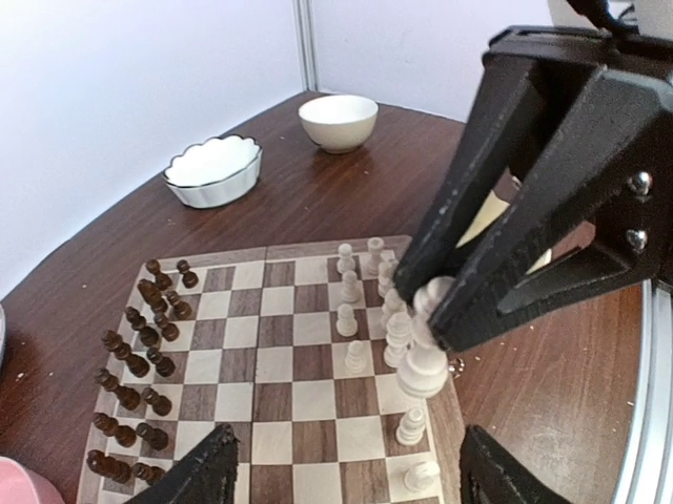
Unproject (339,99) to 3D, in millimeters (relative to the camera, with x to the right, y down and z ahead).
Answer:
(-12, -262, 527)

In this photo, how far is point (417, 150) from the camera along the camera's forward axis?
515 mm

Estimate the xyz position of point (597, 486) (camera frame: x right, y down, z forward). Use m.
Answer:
(0.188, 0.168, 0.182)

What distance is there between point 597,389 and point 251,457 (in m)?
0.28

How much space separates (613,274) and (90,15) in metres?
0.63

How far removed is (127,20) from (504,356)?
66.4 centimetres

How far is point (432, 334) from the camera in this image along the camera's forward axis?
88 millimetres

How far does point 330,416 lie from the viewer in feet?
0.74

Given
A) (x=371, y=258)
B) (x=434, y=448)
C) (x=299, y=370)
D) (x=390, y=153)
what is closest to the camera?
(x=434, y=448)

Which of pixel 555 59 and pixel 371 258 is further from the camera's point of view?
pixel 371 258

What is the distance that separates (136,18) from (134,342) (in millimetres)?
492

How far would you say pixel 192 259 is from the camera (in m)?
0.34

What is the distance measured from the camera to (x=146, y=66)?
1.484ft

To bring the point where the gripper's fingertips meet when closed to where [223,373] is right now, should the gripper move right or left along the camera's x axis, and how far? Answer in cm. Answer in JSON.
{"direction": "left", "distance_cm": 9.5}

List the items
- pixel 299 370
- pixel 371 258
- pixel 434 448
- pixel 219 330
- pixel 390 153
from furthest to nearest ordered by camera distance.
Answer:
1. pixel 390 153
2. pixel 371 258
3. pixel 219 330
4. pixel 299 370
5. pixel 434 448

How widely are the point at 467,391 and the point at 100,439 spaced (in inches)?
11.55

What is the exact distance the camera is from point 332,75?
754 millimetres

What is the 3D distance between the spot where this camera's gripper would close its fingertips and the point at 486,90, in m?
0.11

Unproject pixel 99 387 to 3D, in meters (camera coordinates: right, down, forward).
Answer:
(-0.232, 0.118, 0.263)

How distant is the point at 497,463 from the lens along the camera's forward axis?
0.07m

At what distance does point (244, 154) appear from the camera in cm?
48.6

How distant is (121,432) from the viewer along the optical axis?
20.0cm

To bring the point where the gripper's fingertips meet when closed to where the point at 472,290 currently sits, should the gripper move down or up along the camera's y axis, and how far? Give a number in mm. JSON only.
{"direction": "up", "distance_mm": 46}

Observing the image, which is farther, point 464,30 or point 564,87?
point 464,30

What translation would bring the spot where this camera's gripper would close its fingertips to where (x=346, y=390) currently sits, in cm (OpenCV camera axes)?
(-0.1, 3.7, 14.5)

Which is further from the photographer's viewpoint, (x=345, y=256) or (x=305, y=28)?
(x=305, y=28)

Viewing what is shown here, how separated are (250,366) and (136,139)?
0.46 metres
